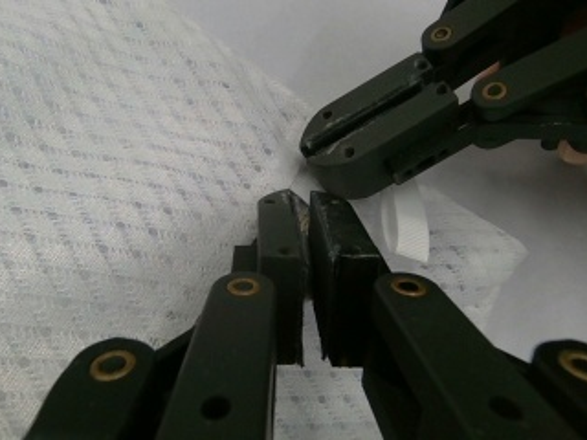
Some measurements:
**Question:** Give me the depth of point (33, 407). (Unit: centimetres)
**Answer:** 7.6 centimetres

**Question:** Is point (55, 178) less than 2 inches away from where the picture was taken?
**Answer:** no

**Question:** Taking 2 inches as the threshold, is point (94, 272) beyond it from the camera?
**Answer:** yes

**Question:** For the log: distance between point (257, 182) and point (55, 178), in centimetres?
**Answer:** 5.5 centimetres

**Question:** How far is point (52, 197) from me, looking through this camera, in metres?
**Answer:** 0.093 metres

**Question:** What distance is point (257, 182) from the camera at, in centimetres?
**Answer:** 11.9 centimetres

